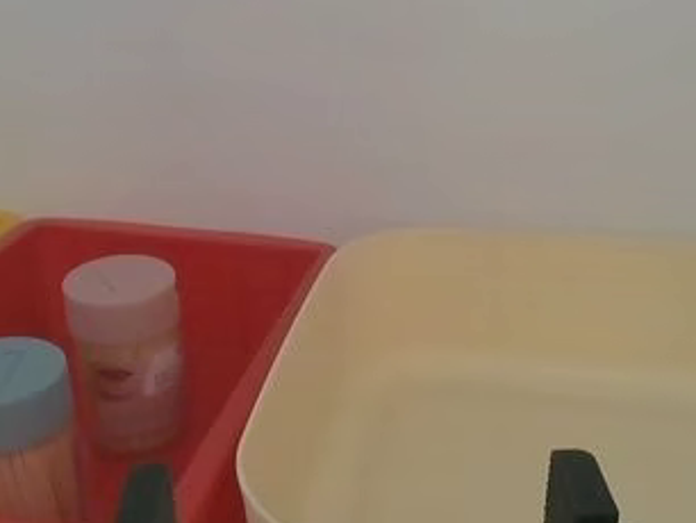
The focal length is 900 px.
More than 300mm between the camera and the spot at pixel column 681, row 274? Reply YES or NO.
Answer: YES.
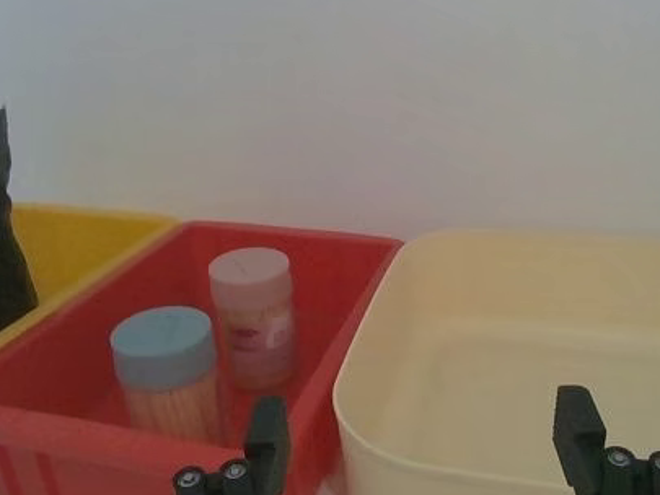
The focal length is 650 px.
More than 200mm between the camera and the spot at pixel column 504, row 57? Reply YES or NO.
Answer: YES.
